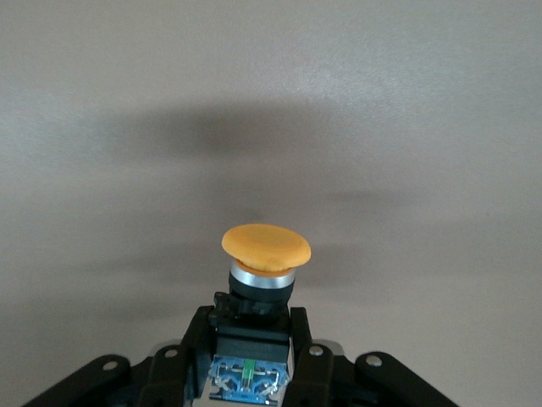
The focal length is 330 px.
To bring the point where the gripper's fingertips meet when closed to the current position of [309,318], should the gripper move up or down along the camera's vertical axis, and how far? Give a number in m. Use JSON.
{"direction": "down", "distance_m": 0.023}

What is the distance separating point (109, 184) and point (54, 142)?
4.4 cm

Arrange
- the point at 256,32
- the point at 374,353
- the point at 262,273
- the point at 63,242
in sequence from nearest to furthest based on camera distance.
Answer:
the point at 374,353
the point at 262,273
the point at 256,32
the point at 63,242

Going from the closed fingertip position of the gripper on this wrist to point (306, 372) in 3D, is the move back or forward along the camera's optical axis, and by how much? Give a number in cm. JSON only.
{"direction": "back", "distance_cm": 6.2}

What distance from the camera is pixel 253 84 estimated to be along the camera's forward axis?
7.81 inches

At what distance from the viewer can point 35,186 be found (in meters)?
0.225

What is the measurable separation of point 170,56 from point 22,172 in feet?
0.432

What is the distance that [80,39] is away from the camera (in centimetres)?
19.8

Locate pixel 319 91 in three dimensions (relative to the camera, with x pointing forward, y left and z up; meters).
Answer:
(0.197, -0.028, 0.068)

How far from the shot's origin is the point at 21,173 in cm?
22.3

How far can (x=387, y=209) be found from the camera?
0.214 meters

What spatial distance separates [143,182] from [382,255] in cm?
16.9

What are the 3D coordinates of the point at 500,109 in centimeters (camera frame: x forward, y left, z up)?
(19.4, -13.6, 5.7)

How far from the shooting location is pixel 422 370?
0.805 ft

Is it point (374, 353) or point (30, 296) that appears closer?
point (374, 353)

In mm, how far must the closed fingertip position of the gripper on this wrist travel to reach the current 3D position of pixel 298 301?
79

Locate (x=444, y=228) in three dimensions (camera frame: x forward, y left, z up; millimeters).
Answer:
(215, -113, -16)

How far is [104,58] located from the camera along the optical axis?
20.0 cm

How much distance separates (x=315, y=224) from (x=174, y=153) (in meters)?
0.104

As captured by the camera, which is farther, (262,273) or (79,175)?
(79,175)

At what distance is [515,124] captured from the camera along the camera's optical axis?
0.641ft

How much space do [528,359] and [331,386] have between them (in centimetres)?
22.8

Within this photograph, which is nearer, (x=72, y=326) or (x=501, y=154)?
(x=501, y=154)

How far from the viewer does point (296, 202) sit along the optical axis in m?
0.216

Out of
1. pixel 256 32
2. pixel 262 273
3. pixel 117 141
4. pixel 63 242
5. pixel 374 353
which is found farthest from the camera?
pixel 63 242

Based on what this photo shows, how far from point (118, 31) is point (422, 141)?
196mm

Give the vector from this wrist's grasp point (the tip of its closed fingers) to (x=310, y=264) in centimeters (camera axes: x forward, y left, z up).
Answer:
(6.4, -3.7, 1.8)
